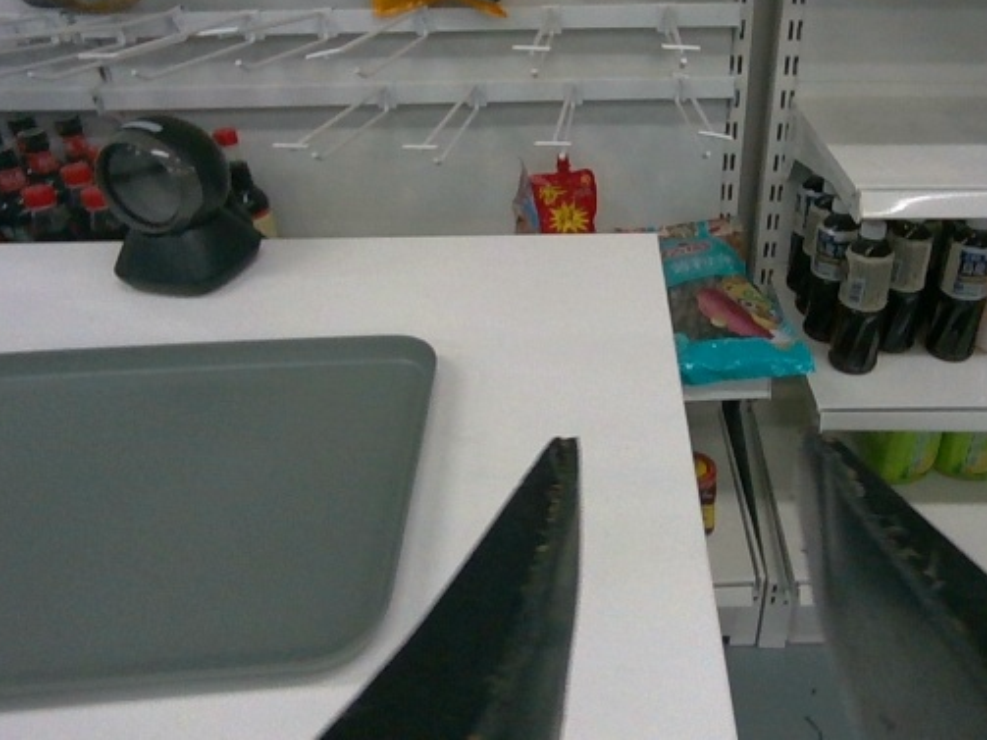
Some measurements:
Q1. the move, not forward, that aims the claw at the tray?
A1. Left by 0.241 meters, down by 0.249 meters

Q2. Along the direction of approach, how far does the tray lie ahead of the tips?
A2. 0.224 meters

